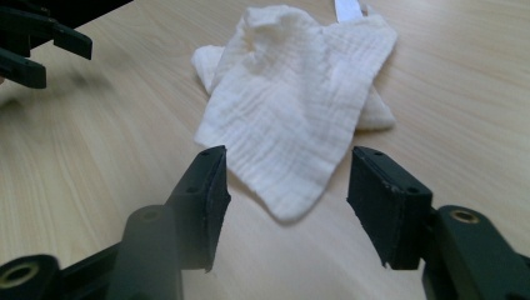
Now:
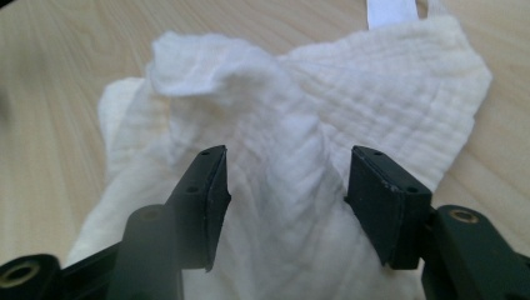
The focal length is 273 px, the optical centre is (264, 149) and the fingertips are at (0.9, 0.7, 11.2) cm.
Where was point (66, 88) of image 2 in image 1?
[150, 65]
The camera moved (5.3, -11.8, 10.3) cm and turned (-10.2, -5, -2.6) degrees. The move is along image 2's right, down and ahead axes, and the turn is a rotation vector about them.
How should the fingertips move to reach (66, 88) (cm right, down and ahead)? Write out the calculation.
Same point in image 1: (150, 65)
Lens distortion: small
Corrected for the turn = (150, 65) rotated by (10.2, 5, 2.6) degrees = (175, 7)
Shift in x = 175 - 66 = 109 px
Pixels from centre = 175 - 264 = -89 px
Depth = (focal length * move right - pixels from centre * move ahead) / shift = (273 * 5.3 - (-89) * 10.3) / 109 = (1446.9 - (-916.7)) / 109 = 2363.6 / 109 = 21.7 cm
Right of the camera: about -15.9 cm
Down from the camera: about -5.0 cm
From the fingertips = (right, down, depth) - fingertips = (-15.9, -5.0, 21.7) - (0.9, 0.7, 11.2) = (-16.8, -5.7, 10.5) cm
Between the fingers? no
